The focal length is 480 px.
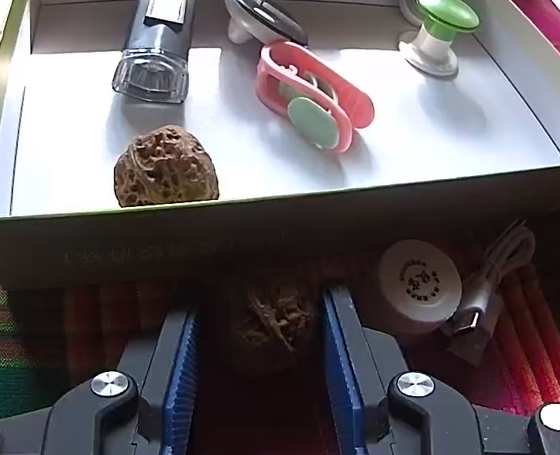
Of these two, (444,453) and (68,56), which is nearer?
(444,453)

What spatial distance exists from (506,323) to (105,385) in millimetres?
129

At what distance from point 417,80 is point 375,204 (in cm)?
11.2

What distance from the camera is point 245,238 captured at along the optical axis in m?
0.123

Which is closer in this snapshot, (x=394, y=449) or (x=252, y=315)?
(x=394, y=449)

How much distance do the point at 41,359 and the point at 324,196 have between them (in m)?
0.086

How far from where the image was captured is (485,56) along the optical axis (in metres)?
0.239

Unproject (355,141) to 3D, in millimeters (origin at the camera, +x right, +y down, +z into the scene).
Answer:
(29, -32, 178)

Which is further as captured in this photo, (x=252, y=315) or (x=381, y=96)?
(x=381, y=96)

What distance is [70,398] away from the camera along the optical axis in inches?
2.95

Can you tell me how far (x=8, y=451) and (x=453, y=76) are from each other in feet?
0.766

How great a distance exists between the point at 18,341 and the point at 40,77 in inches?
4.08

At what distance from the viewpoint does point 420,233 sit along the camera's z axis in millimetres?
153

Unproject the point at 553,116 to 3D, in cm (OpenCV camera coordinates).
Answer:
(13.8, -5.1, 20.7)

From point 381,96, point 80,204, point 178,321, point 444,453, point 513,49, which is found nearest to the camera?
point 444,453

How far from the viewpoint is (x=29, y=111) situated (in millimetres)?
152

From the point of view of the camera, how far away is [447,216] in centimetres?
14.7

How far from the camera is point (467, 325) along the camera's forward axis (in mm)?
126

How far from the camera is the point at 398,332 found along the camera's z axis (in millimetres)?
126

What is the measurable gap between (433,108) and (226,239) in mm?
128

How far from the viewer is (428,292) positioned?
0.128 metres

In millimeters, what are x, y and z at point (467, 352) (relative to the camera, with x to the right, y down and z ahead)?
(57, 39, 134)

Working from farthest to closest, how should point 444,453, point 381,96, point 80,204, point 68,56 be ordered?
point 381,96 → point 68,56 → point 80,204 → point 444,453
